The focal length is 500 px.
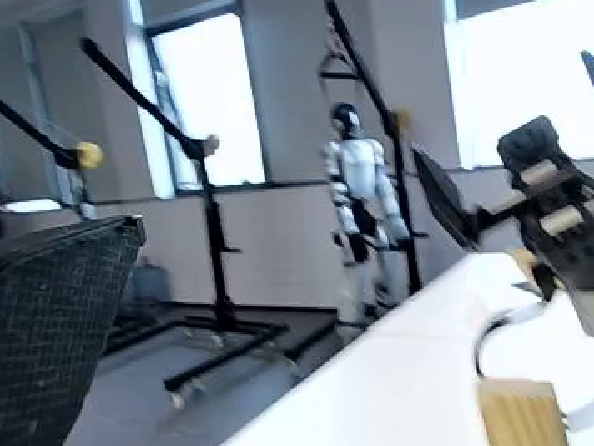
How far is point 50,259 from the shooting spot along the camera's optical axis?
0.079 metres

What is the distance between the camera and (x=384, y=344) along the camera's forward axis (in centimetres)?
90.6

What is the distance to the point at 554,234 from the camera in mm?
289

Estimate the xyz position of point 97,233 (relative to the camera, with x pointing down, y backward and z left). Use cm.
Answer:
(0.1, -9.1, 3.2)

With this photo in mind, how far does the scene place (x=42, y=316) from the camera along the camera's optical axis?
0.078 m

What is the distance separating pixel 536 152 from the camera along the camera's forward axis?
0.302m

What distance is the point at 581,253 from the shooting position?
28.4 cm

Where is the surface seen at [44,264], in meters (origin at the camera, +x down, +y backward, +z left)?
(0.005, -0.078, 0.034)

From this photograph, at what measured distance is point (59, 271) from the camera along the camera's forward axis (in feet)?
0.266

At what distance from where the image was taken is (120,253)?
98 millimetres

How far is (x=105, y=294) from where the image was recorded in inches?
3.68
